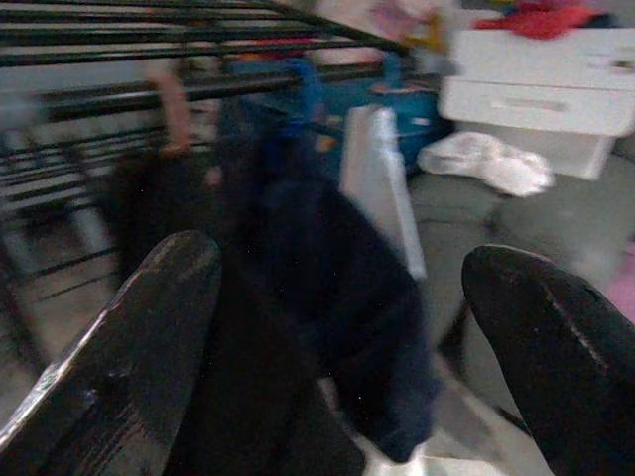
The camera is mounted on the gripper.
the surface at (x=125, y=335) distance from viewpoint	6 centimeters
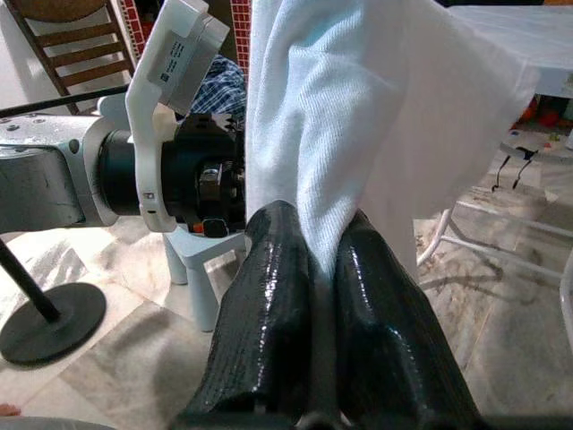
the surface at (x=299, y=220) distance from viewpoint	8 centimeters
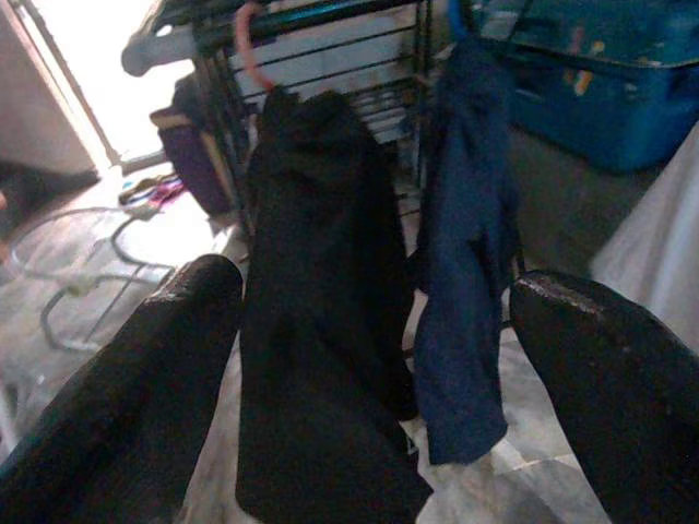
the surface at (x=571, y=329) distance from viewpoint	8 centimeters
